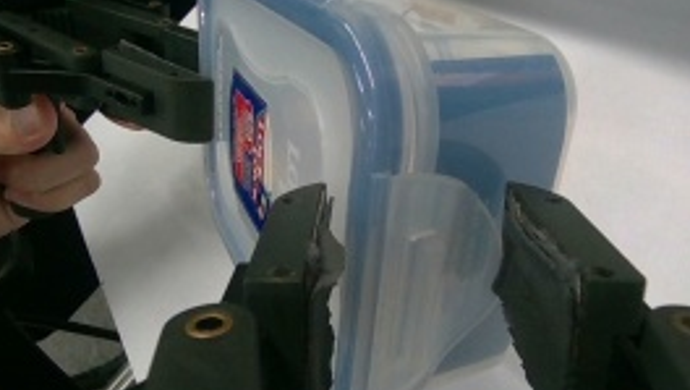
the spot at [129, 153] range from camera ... 406 mm
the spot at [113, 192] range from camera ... 392 mm
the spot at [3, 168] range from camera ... 244 mm
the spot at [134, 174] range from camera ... 389 mm
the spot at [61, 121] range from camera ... 251 mm
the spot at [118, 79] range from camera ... 186 mm
